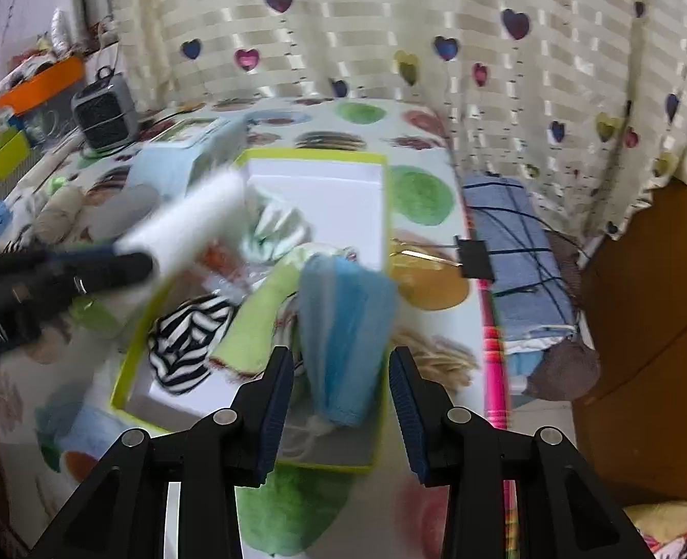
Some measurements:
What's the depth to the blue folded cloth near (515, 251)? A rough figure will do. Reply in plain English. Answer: From where the picture was taken, the blue folded cloth near (515, 251) is about 517 millimetres away.
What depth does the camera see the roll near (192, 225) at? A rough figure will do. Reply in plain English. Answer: The scene depth at the roll near (192, 225) is 142 millimetres.
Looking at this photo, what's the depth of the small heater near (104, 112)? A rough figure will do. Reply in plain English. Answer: The estimated depth of the small heater near (104, 112) from the camera is 357 millimetres.
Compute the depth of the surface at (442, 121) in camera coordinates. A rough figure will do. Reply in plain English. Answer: Measured from the camera, the surface at (442, 121) is 524 millimetres away.
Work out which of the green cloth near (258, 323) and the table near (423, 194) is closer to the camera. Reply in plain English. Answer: Out of the green cloth near (258, 323) and the table near (423, 194), closest to the camera is the green cloth.
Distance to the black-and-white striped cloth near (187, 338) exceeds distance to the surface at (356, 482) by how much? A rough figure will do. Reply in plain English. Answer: Measured from the camera, the black-and-white striped cloth near (187, 338) sits behind the surface at (356, 482) by 24 millimetres.
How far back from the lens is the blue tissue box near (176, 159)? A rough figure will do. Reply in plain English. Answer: The camera sees the blue tissue box near (176, 159) at a depth of 256 millimetres.
